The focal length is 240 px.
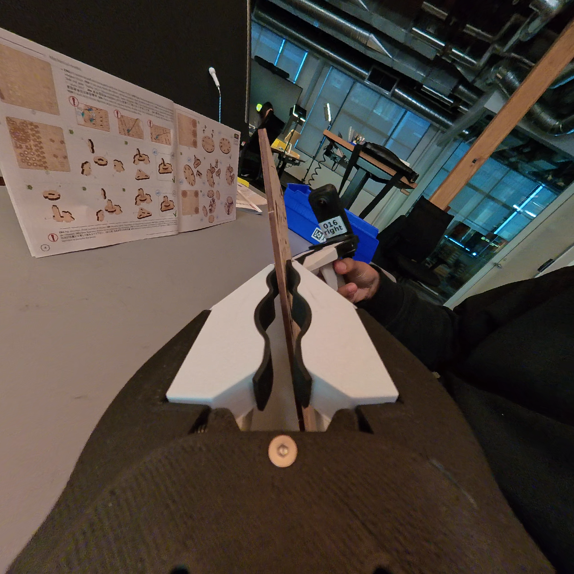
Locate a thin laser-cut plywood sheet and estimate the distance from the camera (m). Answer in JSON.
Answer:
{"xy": [273, 192], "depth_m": 0.113}

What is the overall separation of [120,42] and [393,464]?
0.412 meters

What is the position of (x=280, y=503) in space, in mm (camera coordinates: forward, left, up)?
(43, 1, -39)

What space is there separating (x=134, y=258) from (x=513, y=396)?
0.482 metres

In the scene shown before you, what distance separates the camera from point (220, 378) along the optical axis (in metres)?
0.069

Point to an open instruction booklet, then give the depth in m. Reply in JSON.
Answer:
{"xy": [108, 155], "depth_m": 0.260}

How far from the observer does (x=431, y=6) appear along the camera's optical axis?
122.49 inches

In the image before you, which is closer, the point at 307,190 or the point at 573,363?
the point at 573,363

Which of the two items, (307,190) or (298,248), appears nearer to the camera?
(298,248)

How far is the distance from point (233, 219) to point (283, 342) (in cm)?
33.4

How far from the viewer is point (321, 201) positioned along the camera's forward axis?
1.215 feet

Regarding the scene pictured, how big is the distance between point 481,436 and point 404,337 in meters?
0.166

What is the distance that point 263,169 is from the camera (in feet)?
0.350

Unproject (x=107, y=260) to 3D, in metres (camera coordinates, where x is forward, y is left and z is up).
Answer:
(0.263, 0.196, 0.029)

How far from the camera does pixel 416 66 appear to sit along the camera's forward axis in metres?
4.076

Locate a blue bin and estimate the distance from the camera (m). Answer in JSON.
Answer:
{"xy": [301, 211], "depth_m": 0.642}

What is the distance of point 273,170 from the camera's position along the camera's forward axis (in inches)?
5.37

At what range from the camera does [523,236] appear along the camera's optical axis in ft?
10.459

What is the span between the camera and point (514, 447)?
0.246 meters

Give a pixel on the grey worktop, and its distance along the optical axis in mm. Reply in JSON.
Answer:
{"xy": [124, 295], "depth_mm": 237}

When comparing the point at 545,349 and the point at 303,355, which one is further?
the point at 545,349
